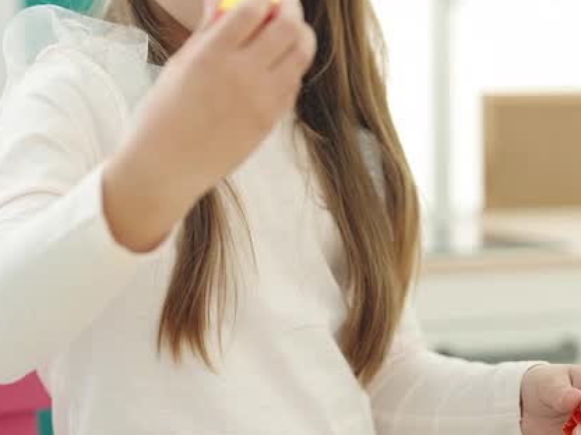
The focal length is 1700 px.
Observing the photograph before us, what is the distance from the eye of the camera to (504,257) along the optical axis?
7.93 ft

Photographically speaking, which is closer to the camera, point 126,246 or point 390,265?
point 126,246

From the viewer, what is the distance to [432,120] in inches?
120

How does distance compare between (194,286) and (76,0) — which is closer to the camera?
(194,286)

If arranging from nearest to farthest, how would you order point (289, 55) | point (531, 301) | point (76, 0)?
1. point (289, 55)
2. point (76, 0)
3. point (531, 301)

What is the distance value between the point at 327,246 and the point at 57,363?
0.73ft

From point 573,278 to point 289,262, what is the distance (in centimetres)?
132

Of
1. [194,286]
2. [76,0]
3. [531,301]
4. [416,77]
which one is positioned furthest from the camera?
[416,77]

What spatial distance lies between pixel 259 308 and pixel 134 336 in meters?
0.09

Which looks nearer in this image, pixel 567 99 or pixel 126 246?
pixel 126 246

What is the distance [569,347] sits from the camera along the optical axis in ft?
8.02

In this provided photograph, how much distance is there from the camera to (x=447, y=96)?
303cm

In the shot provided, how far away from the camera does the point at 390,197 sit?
1.29 meters

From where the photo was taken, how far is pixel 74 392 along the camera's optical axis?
114 cm

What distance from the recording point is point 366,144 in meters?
1.30

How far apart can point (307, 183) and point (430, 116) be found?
1827 mm

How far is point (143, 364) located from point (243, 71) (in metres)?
0.41

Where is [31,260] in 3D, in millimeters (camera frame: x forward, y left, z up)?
(842, 129, -21)

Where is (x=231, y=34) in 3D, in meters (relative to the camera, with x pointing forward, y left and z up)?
(0.75, 0.03, 0.08)

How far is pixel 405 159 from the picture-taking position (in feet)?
4.25

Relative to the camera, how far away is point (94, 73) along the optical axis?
113 cm

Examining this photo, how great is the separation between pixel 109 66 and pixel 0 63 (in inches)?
31.7

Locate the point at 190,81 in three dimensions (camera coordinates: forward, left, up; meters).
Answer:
(0.76, 0.04, 0.06)
